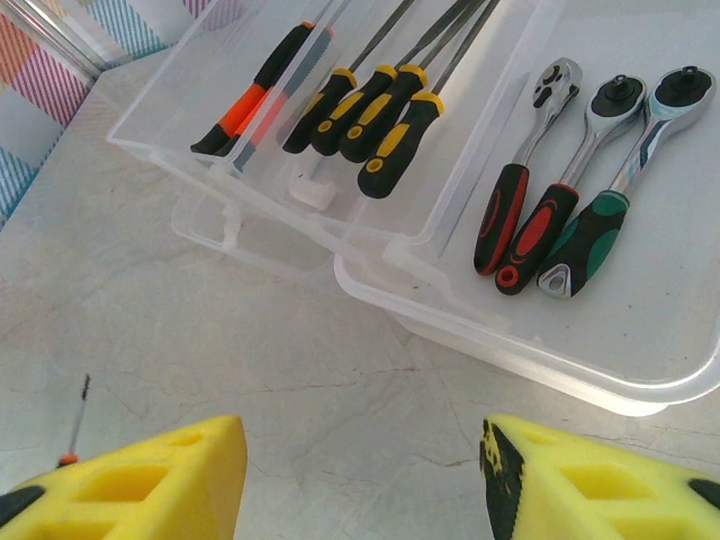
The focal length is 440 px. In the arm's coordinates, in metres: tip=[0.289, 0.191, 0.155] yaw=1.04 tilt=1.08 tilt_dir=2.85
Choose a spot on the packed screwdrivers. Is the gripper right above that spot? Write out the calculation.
Packed screwdrivers: at (377, 107)
Where the gripper would land: (490, 499)
Offset right in the image: about -0.011 m
Offset up in the image: about 0.172 m
Image right, in the arm's axes = (cos(yaw), sin(yaw)) = (cos(1.04), sin(1.04)) = (0.506, 0.862)
Image up, in the arm's axes = (-sin(yaw), cos(yaw)) = (-0.862, 0.506)
Move = offset right * image right + offset up * image up = -0.011 * (0.506, 0.862) + 0.172 * (-0.862, 0.506) = (-0.154, 0.078) m
Goal = tip + move = (0.289, 0.191) + (-0.154, 0.078) = (0.135, 0.269) m
Distance to move = sqrt((-0.154)^2 + 0.078^2) = 0.173 m
Lined up (within 0.02 m)? 0.173 >= 0.02, so no
